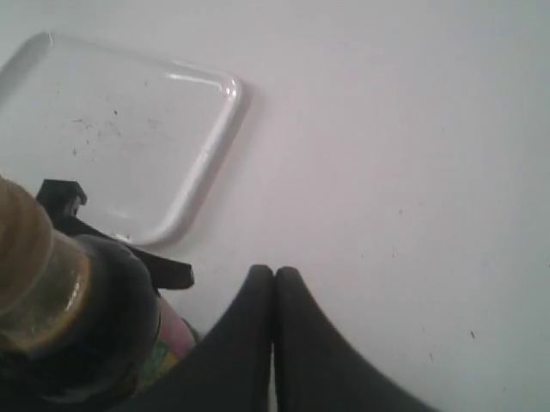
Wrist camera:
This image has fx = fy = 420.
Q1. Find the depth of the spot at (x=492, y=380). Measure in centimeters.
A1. around 29 centimeters

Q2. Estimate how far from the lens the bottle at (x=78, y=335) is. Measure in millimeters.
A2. around 146 millimeters

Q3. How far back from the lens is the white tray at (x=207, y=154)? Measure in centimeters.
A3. around 39 centimeters

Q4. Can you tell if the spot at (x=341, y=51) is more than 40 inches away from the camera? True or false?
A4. false

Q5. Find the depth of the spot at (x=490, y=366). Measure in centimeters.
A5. around 29 centimeters

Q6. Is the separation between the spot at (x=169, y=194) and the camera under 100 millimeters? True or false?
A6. false

